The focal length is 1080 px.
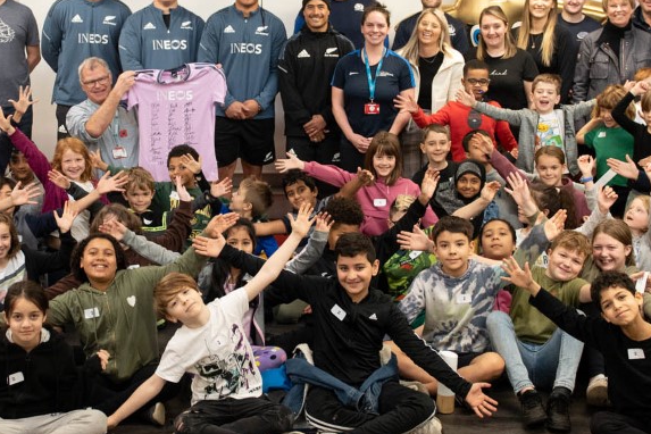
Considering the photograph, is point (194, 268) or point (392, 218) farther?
point (392, 218)

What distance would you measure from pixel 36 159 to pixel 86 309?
2.10 metres

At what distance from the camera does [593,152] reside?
7.48 metres

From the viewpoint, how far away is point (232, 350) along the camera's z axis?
4.95 metres

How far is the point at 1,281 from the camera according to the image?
17.9 feet

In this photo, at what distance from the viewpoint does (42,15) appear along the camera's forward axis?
952 cm

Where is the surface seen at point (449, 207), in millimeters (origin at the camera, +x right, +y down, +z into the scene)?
(718, -65, 6555)

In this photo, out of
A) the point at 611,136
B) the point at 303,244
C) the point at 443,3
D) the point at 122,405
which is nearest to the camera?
the point at 122,405

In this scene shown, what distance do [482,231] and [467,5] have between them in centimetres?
447

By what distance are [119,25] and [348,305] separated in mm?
3878

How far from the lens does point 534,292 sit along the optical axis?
5100mm

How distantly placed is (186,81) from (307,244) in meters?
2.17

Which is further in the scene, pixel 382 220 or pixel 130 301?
pixel 382 220

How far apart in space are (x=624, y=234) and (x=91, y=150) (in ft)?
11.8

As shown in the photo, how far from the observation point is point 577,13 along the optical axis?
841cm

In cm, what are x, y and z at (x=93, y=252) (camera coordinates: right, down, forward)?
(-111, 18, 513)

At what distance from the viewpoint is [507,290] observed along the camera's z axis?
237 inches

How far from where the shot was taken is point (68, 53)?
318 inches

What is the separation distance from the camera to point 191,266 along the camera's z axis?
534 cm

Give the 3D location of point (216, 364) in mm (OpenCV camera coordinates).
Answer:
(-497, 662, 4925)

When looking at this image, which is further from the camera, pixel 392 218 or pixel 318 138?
pixel 318 138

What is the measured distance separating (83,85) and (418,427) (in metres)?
3.69

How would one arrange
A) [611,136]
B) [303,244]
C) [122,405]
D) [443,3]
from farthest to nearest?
[443,3], [611,136], [303,244], [122,405]
